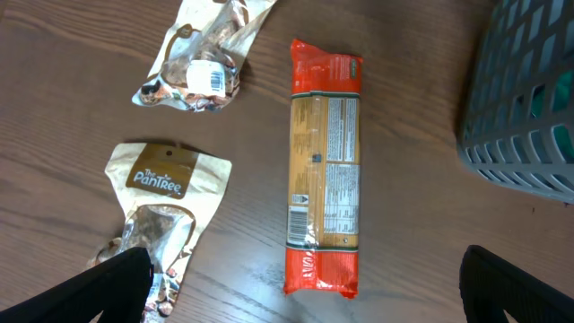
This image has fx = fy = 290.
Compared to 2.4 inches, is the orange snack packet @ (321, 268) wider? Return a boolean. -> True
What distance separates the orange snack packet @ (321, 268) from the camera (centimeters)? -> 33.0 centimeters.
